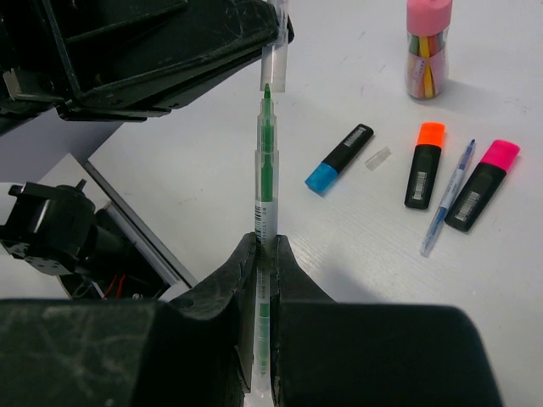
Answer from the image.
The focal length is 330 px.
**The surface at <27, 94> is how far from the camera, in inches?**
about 4.8 in

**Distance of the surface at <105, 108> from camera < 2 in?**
nope

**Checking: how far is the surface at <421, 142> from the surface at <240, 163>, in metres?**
about 0.235 m

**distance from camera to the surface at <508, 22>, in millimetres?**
about 425 mm

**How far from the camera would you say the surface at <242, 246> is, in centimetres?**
about 12.7 cm

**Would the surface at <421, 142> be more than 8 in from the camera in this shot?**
yep

